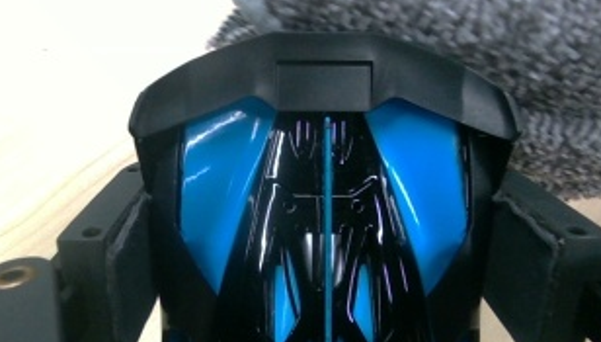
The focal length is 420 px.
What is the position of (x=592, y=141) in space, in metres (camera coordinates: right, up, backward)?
(0.070, 0.007, -0.106)

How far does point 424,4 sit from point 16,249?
0.20 meters

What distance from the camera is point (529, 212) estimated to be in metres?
0.07

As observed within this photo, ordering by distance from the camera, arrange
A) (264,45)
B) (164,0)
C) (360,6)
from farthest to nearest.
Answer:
(164,0)
(360,6)
(264,45)

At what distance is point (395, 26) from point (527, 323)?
0.07 meters

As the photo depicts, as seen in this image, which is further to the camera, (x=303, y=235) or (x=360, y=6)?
(x=360, y=6)

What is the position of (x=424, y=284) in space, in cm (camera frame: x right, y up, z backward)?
(2.1, -2.0, -7.6)

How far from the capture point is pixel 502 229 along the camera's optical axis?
0.08 metres

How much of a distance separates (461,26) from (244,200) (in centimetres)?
6.3

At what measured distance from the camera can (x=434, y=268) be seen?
0.08 metres

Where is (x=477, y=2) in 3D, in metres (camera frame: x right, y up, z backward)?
(0.039, 0.037, -0.095)

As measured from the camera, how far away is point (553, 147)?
4.26 inches

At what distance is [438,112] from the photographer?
0.07 m

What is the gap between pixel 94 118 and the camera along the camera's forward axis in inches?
9.16

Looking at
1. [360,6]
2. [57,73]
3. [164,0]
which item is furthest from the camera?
[164,0]

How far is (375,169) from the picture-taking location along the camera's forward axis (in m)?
0.08

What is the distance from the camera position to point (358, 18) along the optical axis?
3.95 inches

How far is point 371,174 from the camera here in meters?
0.08

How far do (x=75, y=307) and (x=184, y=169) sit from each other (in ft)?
0.09

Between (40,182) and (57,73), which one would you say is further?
(57,73)

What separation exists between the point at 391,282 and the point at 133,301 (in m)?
0.04
